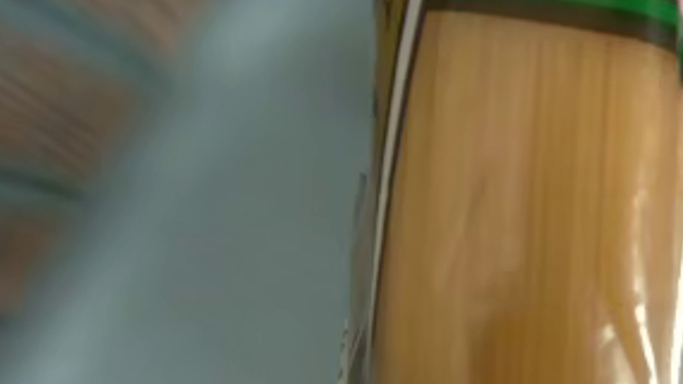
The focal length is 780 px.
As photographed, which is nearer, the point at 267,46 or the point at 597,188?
the point at 597,188

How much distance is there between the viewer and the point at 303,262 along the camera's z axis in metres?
0.196

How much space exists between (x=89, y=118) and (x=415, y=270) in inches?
6.14

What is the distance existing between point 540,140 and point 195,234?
159 mm

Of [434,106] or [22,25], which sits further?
[22,25]

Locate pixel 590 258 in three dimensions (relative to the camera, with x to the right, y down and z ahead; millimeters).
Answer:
(18, 5, 53)

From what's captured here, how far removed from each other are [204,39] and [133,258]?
0.058 m

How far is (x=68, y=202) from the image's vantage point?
20.5 centimetres

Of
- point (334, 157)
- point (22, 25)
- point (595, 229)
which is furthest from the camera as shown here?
point (334, 157)

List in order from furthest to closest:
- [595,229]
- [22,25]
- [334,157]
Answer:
1. [334,157]
2. [22,25]
3. [595,229]

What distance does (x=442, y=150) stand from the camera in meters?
0.057

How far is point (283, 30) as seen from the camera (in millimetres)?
203

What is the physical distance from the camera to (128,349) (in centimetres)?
20.7

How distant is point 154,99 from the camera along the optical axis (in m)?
0.205

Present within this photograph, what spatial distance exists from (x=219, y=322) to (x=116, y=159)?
0.048 m

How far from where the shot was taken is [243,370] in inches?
7.79

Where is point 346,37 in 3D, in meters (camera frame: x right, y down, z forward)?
(0.002, -0.039, 0.197)

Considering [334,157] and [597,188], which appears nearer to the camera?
[597,188]

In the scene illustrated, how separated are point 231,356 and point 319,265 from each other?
0.031 m

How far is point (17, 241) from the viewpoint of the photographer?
200mm

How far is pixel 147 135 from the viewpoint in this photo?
0.207 m

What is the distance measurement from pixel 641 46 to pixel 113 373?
0.590 feet

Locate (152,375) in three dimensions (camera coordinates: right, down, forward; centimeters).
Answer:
(-4.5, 4.5, 20.5)
